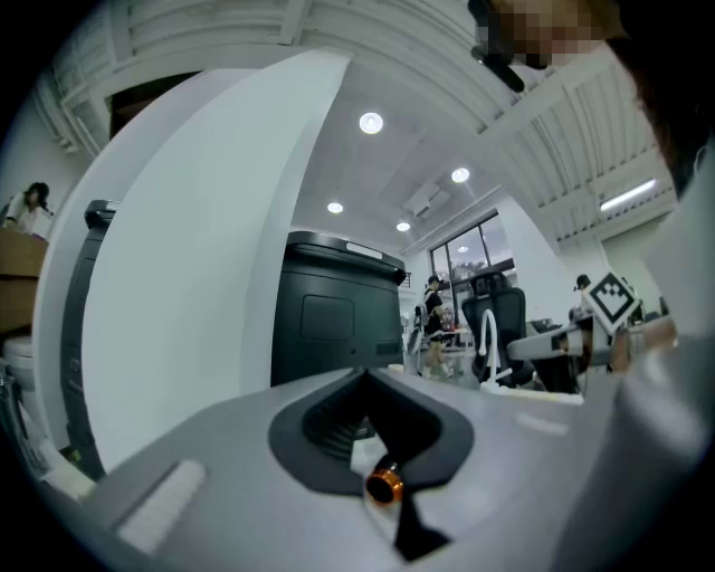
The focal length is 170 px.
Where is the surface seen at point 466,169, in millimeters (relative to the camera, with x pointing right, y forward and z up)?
(3043, 3813, 3344)

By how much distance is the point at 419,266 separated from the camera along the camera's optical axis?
7167mm

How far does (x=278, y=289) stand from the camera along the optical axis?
427mm

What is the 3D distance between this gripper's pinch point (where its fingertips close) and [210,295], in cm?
14.4

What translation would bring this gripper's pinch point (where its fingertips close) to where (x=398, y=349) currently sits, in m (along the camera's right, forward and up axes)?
(0.130, 0.478, -0.182)

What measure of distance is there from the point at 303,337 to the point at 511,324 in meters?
1.24

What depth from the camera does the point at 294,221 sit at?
5.65m

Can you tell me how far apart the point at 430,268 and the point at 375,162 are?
480.9cm

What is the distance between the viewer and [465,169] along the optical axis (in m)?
3.83

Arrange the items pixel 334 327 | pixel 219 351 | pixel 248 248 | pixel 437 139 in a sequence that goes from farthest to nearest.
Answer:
1. pixel 437 139
2. pixel 334 327
3. pixel 248 248
4. pixel 219 351

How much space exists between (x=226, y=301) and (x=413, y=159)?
5.33 metres

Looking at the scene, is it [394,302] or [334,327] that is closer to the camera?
[334,327]

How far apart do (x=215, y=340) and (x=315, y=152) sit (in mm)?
5148

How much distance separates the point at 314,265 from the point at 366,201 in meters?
5.58

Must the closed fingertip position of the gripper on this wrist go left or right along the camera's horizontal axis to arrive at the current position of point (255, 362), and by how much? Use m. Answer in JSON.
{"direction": "left", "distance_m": 0.136}

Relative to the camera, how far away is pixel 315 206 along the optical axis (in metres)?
5.42

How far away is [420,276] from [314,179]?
5.50 m

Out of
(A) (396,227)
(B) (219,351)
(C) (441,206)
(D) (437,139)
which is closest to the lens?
(B) (219,351)

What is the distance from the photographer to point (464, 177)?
4053mm

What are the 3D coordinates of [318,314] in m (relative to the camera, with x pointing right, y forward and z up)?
(-0.116, 0.456, -0.082)

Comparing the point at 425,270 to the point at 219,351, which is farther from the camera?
the point at 425,270

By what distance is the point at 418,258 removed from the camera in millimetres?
7252

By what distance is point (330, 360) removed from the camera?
1.429 feet

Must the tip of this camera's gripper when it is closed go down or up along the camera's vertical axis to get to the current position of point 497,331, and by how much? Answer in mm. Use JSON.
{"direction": "down", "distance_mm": 268}

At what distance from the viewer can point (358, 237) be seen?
22.222ft

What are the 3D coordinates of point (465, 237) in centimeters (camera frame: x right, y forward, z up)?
(396.7, 567.3, 181.4)

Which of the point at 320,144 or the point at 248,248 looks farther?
the point at 320,144
